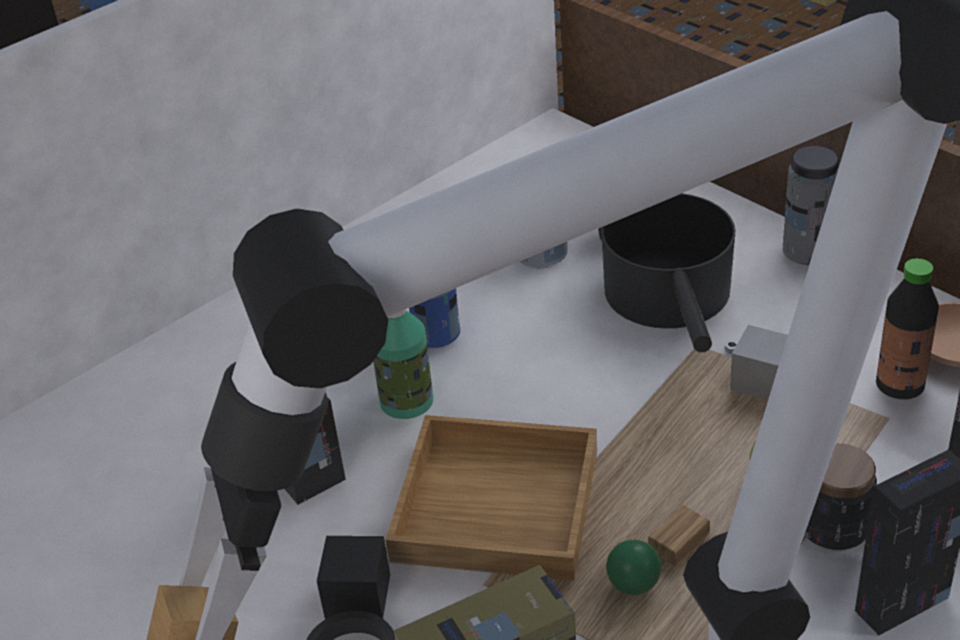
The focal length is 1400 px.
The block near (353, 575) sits 4.6 ft from the camera.
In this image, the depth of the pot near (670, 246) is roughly 6.2 ft.
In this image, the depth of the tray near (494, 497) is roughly 5.1 ft.
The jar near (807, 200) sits 5.9 ft from the camera.
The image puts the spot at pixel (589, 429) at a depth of 5.2 ft.
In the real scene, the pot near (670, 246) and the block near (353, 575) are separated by 2.3 ft, point to point.
